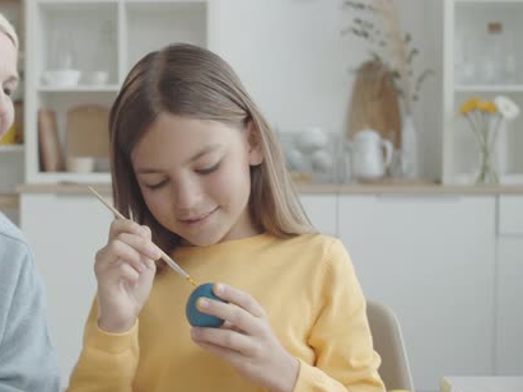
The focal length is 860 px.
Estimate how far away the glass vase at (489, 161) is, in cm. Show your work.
Edges: (487, 143), (487, 184)
Physical span ≈ 18.4 cm
Apparent span = 184 - 143 = 41 px
Distance from the camera = focal length * physical span / apparent span = 860 * 18.4 / 41 = 386.0 cm
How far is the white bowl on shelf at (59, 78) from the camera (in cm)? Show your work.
Edges: (42, 78), (80, 78)
Physical span ≈ 17.8 cm
Apparent span = 80 - 42 = 38 px
Distance from the camera = focal length * physical span / apparent span = 860 * 17.8 / 38 = 402.8 cm
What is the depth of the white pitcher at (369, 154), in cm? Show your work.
Edges: (371, 129), (371, 180)
Physical span ≈ 23.6 cm
Apparent span = 180 - 129 = 51 px
Distance from the camera = focal length * physical span / apparent span = 860 * 23.6 / 51 = 398.0 cm
